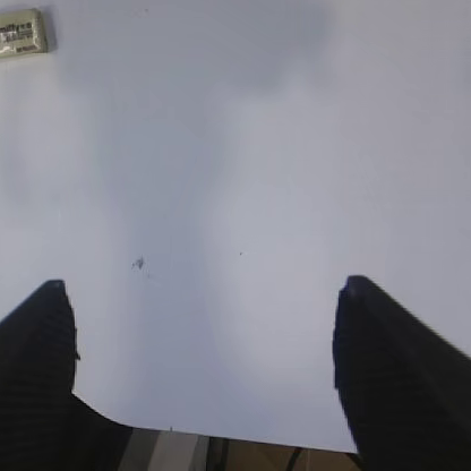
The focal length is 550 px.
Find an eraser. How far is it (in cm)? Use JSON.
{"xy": [13, 32], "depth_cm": 28.8}
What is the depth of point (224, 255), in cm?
30.7
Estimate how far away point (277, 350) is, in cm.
31.3
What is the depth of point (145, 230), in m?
0.309
